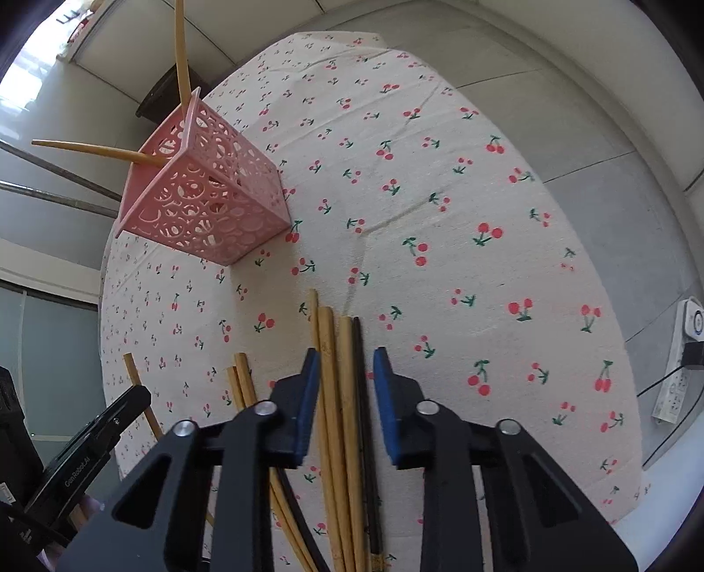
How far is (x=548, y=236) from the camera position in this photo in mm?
117

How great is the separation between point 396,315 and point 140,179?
0.192 m

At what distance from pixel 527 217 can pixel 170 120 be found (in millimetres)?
231

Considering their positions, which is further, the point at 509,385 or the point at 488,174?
the point at 488,174

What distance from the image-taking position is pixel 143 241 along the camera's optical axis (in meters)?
0.293

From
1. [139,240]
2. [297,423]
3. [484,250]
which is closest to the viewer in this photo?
[297,423]

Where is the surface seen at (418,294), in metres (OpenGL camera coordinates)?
(0.038, -0.002, -0.143)

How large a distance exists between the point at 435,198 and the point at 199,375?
225mm

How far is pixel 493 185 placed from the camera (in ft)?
0.442

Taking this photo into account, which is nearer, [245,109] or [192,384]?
[192,384]

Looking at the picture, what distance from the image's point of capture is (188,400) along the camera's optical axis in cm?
20.1

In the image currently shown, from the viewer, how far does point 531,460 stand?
0.164 feet

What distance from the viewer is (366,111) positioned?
0.183 metres

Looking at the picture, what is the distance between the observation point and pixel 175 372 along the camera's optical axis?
0.215 m

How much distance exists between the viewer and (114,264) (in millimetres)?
348

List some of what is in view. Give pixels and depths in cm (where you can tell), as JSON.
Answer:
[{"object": "white power strip", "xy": [678, 374]}, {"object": "holder", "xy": [206, 198], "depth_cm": 13.0}]

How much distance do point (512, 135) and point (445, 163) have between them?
0.395m

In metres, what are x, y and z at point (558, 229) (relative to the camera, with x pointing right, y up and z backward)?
(0.117, 0.034, -0.115)
